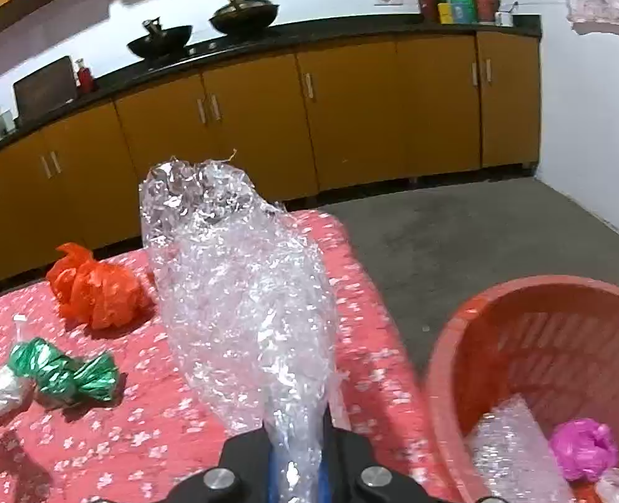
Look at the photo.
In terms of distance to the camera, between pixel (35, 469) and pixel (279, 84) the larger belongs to pixel (279, 84).
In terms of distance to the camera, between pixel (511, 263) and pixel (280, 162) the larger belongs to pixel (280, 162).
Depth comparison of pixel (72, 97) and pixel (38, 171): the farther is pixel (72, 97).
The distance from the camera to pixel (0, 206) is 145 cm.
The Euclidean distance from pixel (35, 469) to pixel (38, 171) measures 170 cm.
